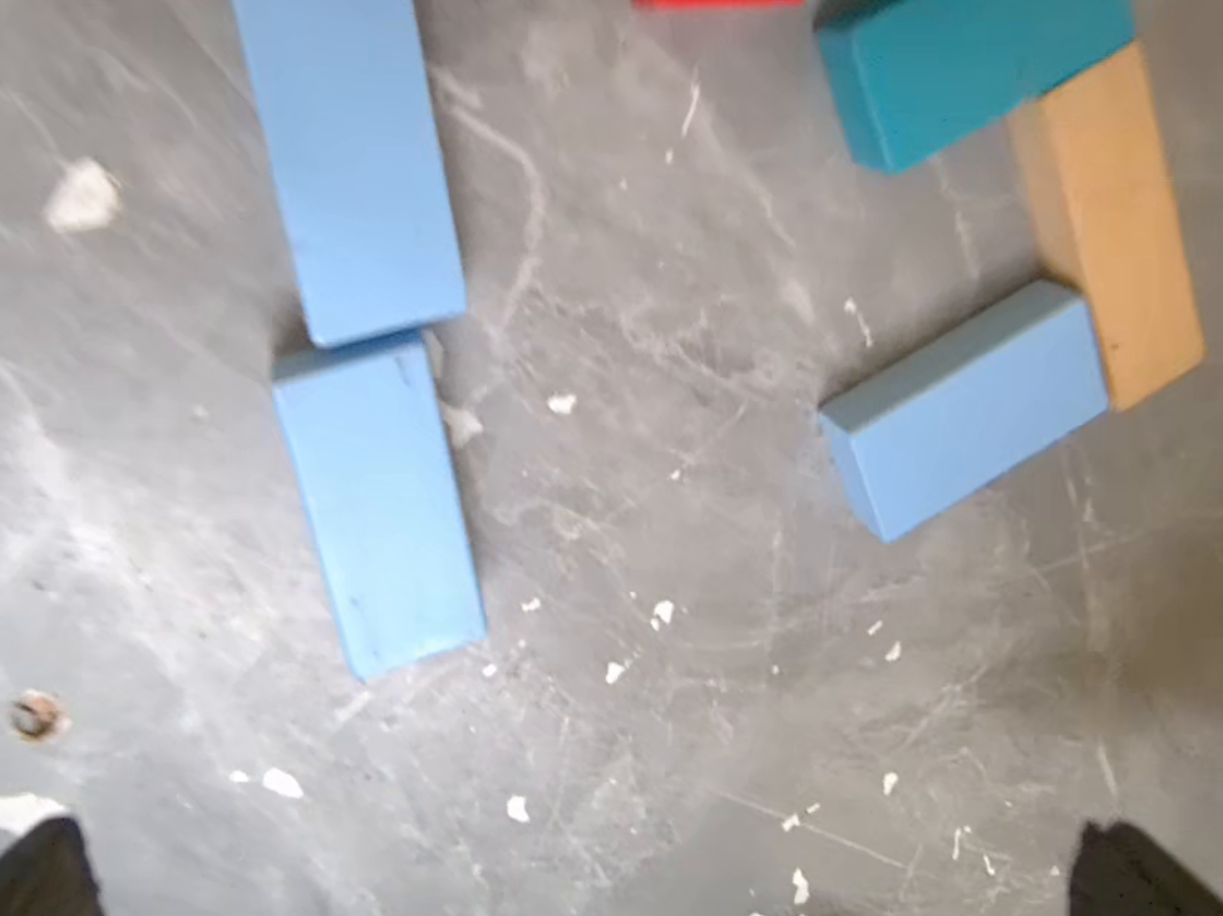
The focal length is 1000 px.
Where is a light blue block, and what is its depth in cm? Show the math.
Location: (325, 3)
Endpoints: (269, 160), (434, 124)
Size in pixels = sqrt((434 - 269)^2 + (160 - 124)^2) = 169 px
Real size: about 2.8 cm
Depth = focal length * real size / size in pixels = 1000 * 2.8 / 169 = 16.6 cm
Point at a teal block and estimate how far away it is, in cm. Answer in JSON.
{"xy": [990, 34], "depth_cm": 19.4}
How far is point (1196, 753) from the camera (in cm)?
28.8
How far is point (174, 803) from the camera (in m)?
0.209
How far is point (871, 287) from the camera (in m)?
0.219
